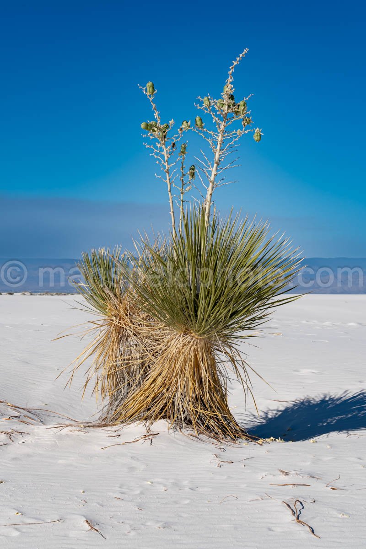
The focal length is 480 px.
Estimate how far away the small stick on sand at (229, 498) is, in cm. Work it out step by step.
Edge pixels: (219, 502), (238, 498)
Real size ≈ 12.7 cm
Size in the image = sqrt((238 - 219)^2 + (502 - 498)^2) = 19 px
Distance = focal length * real size / size in the image = 480 * 12.7 / 19 = 320.8 cm
